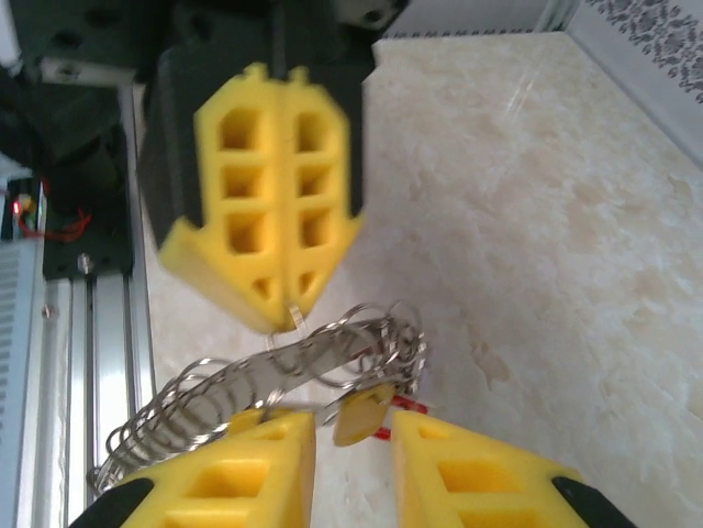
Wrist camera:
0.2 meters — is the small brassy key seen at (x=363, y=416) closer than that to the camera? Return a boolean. True
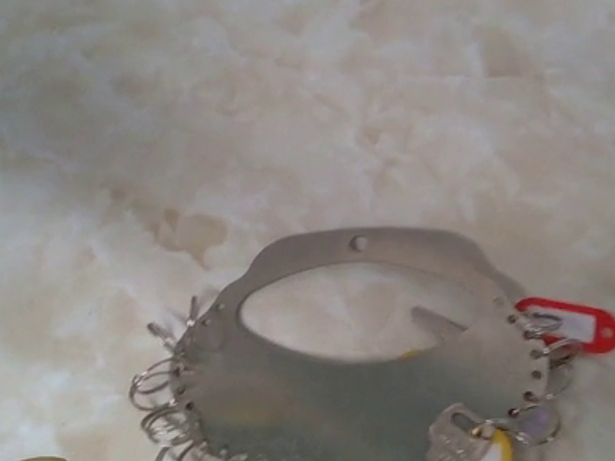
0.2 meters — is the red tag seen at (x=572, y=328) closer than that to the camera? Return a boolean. False
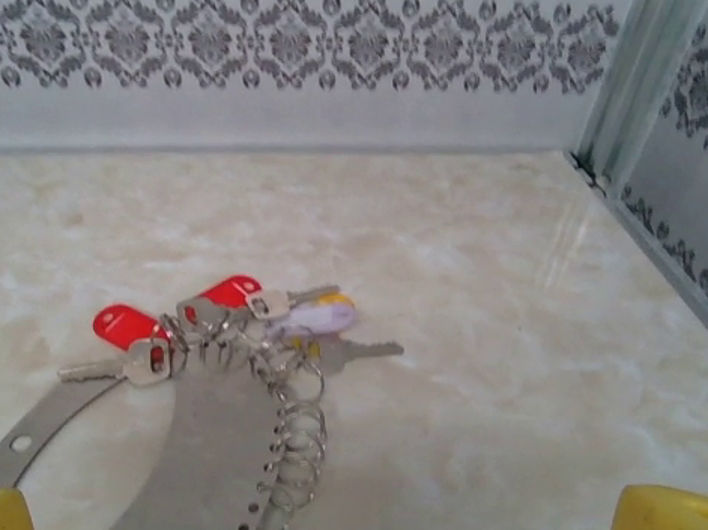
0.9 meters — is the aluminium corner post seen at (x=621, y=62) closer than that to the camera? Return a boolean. True
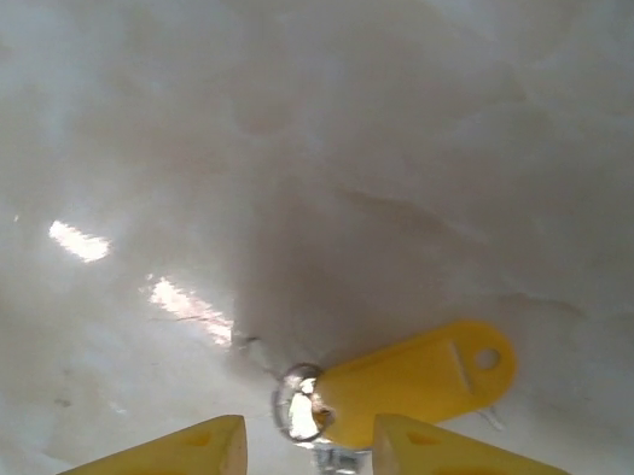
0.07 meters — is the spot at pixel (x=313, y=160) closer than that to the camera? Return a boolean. False
